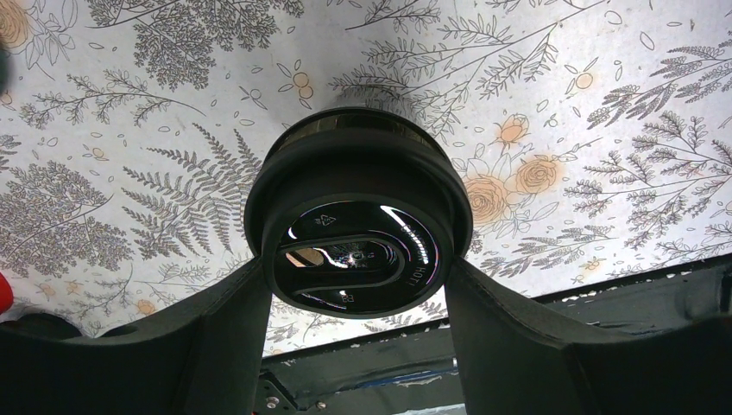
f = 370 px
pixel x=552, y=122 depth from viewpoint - 233 mm
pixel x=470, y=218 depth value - 134 mm
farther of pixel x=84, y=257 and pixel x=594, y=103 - pixel x=84, y=257
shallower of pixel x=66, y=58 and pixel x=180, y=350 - pixel x=180, y=350
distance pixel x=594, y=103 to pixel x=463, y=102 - 79 mm
